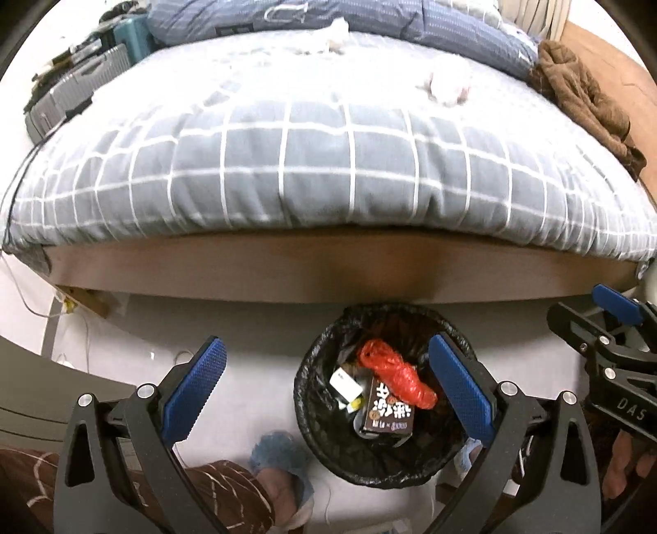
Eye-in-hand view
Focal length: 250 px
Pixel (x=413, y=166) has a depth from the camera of 166 mm.
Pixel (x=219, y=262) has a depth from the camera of 275 mm.
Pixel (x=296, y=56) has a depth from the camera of 266 mm.
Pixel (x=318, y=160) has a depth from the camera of 162 mm.
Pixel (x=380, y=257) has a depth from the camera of 265 mm.
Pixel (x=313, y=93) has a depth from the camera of 179 mm.
